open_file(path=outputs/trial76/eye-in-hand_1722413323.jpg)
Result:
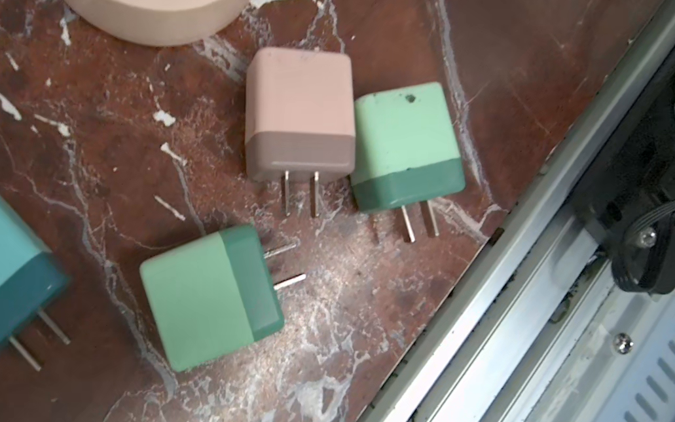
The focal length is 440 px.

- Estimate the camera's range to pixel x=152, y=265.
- 0.148 metres
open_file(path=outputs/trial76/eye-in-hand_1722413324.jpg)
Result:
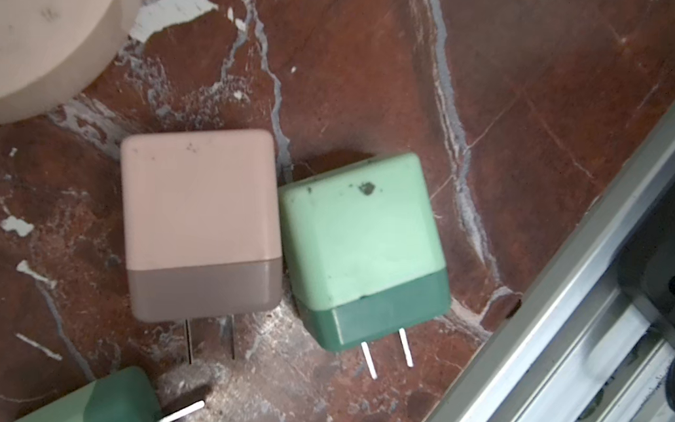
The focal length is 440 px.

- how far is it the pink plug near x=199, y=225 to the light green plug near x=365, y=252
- 0.046 metres
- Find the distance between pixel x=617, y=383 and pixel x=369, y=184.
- 0.136 metres
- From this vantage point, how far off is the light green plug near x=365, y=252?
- 0.125 metres
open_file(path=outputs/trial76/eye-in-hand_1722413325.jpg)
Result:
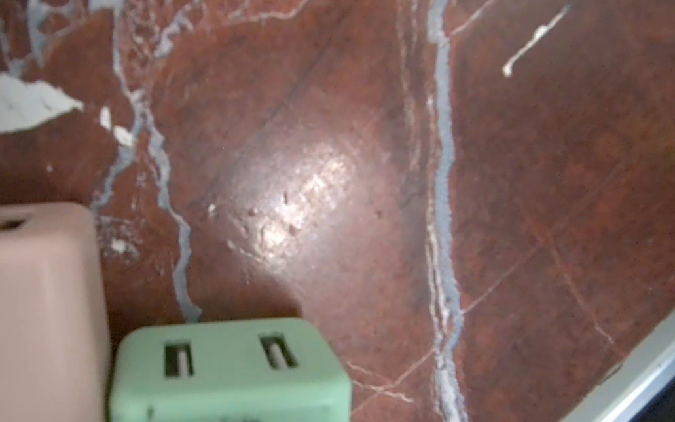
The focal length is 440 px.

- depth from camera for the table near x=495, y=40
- 0.099 metres
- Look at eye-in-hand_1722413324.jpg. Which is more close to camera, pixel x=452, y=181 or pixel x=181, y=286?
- Pixel x=181, y=286
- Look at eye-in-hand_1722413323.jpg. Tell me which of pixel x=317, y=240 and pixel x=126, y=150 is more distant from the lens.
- Pixel x=317, y=240
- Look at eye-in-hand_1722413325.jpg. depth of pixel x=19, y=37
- 0.063 metres
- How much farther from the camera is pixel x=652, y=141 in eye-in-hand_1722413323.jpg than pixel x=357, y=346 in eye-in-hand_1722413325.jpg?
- 0.165 metres
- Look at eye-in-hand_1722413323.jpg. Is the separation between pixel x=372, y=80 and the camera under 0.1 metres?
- No
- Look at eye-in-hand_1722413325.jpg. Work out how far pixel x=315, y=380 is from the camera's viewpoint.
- 0.073 metres
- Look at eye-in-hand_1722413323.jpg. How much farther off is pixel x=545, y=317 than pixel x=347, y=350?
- 0.045 metres
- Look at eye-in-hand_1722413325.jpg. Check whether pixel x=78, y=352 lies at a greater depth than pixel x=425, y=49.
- No
